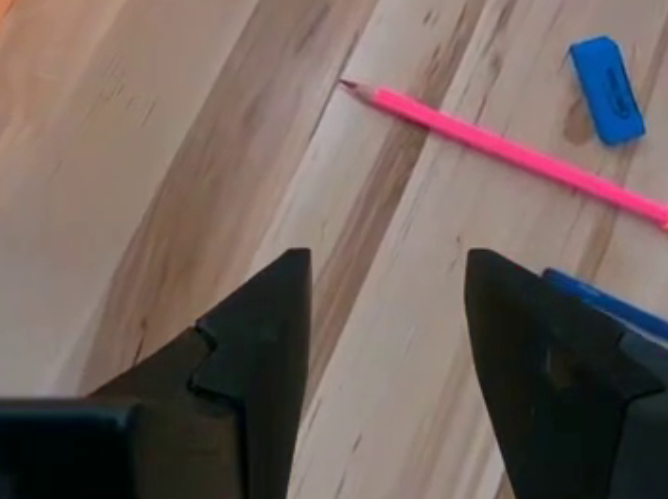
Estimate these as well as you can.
Which direction, right or left, would a camera pan that heads away from the blue eraser? left
Someone sharing the camera's viewpoint is told to glance toward the blue eraser. With 12 o'clock straight ahead, should they glance nearer 3 o'clock or 9 o'clock? 3 o'clock
